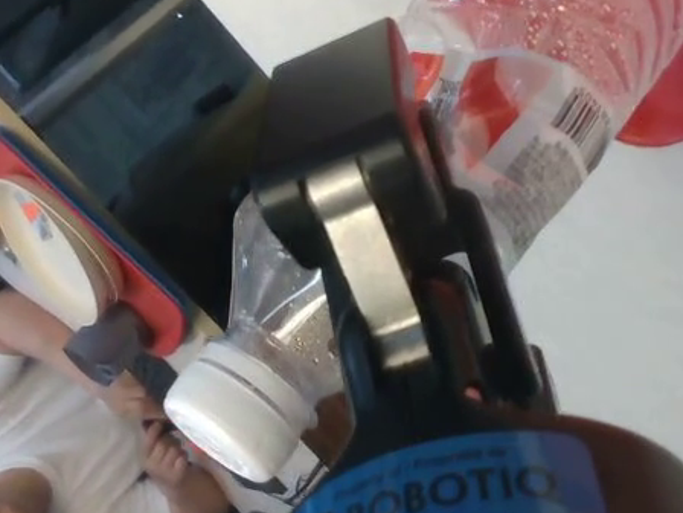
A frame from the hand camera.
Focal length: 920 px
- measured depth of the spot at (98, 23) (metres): 1.53
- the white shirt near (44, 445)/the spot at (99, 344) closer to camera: spot at (99, 344)
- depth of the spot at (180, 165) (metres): 1.61
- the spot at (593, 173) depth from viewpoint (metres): 0.51
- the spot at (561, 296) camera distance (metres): 0.61
